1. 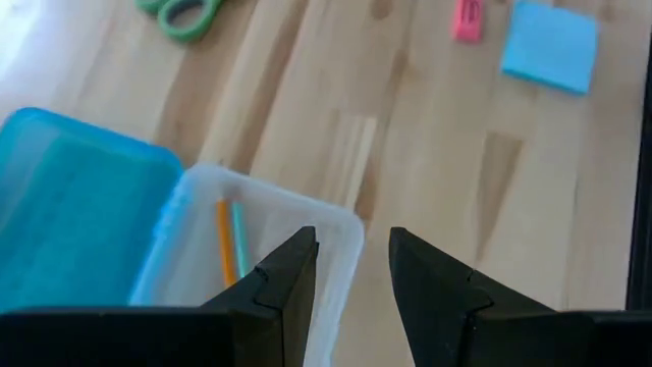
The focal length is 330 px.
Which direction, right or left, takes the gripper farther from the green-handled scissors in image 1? Right.
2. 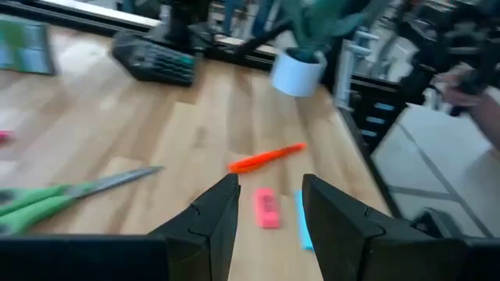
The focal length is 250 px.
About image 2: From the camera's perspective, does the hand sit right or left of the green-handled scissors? Right.
